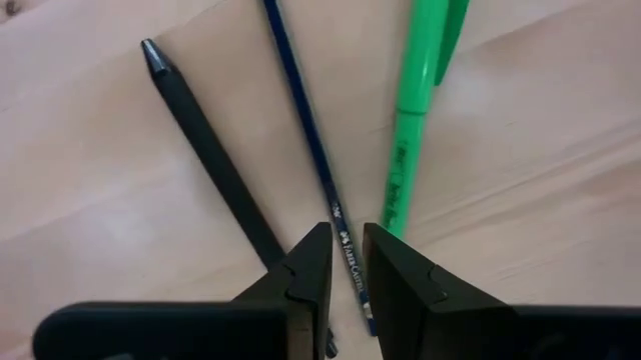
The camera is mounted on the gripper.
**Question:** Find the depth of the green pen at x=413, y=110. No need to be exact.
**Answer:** 0.11 metres

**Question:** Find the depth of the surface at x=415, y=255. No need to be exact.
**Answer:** 0.08 metres

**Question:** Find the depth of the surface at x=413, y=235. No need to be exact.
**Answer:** 0.14 metres

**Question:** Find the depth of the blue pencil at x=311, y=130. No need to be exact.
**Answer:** 0.12 metres

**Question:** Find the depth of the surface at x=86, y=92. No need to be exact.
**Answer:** 0.12 metres

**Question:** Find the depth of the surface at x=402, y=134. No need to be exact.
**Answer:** 0.11 metres

